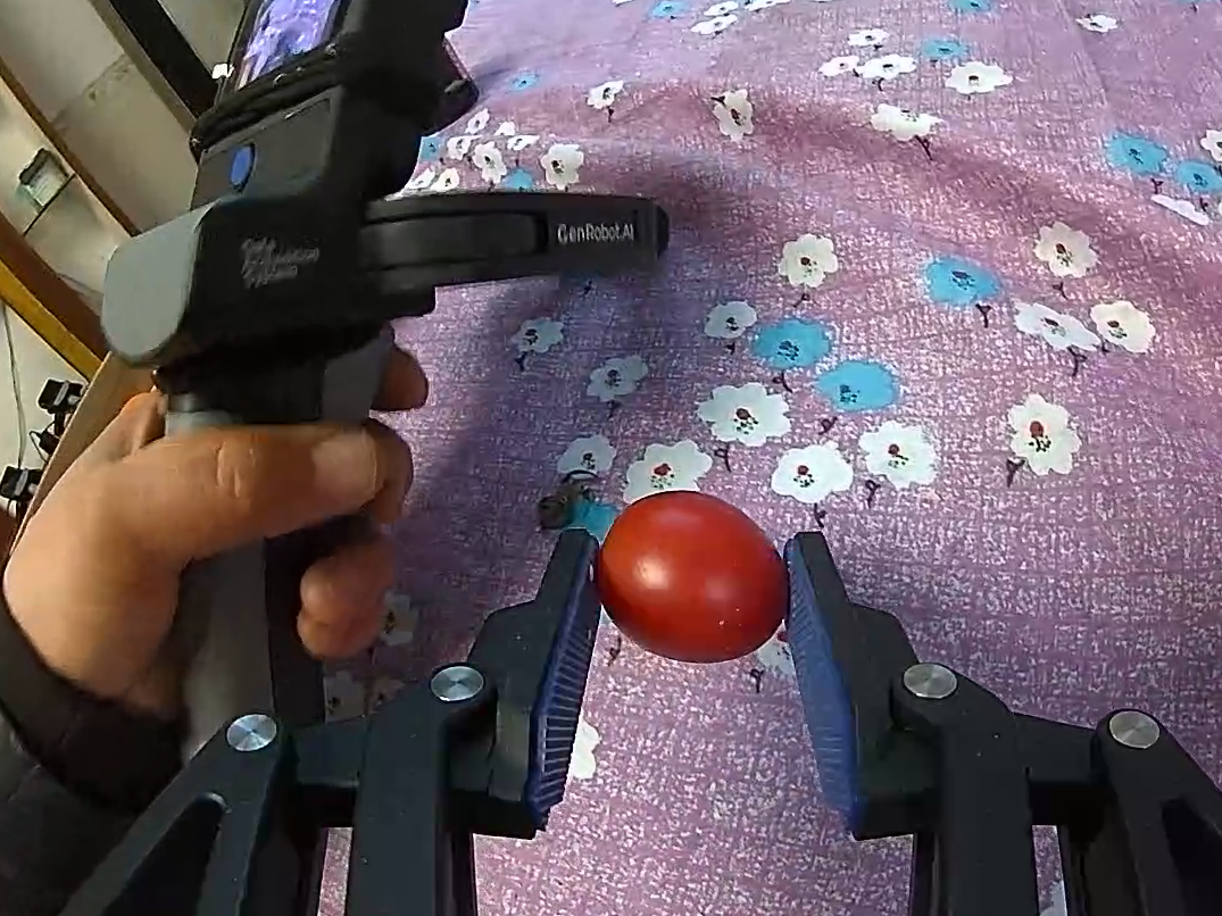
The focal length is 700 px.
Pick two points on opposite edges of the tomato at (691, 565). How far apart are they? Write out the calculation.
True span ≈ 2.8 cm
Opposite edges: (691, 491), (691, 660)
Span in pixels = 660 − 491 = 169 px
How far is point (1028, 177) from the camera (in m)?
0.188
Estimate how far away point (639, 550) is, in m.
0.109
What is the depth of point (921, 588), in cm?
15.3
